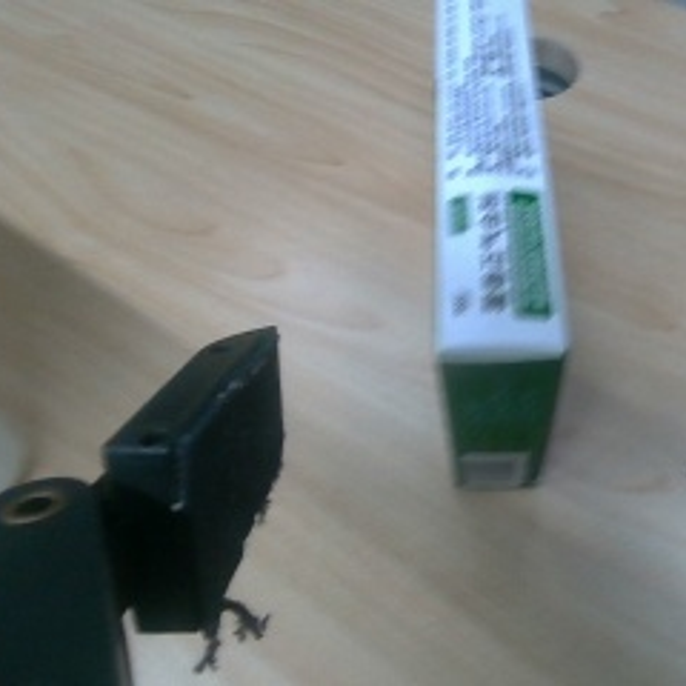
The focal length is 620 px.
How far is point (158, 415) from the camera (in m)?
0.072
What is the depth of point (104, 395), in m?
0.234
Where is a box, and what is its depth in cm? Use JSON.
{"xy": [501, 301], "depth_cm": 13.4}
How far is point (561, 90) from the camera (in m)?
0.308
